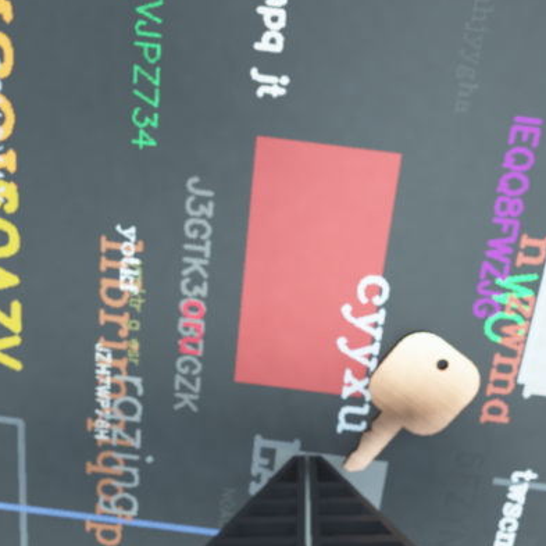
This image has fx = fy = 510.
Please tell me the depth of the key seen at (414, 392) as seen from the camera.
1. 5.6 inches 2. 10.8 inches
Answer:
1
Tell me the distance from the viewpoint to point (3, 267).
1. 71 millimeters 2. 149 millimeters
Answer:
2
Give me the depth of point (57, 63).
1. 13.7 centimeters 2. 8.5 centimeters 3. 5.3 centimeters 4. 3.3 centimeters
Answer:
1
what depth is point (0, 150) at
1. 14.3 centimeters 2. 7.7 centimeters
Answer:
1
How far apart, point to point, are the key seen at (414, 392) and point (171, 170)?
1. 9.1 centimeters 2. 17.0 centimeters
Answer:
1
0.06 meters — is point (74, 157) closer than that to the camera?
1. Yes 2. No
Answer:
2
